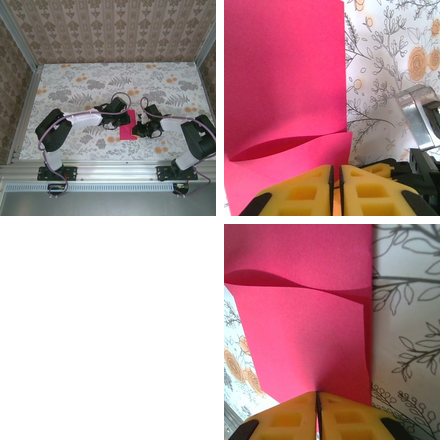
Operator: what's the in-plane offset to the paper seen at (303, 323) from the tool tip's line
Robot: 0.8 cm left and 4.3 cm up.
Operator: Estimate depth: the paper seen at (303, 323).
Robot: 7.7 cm.
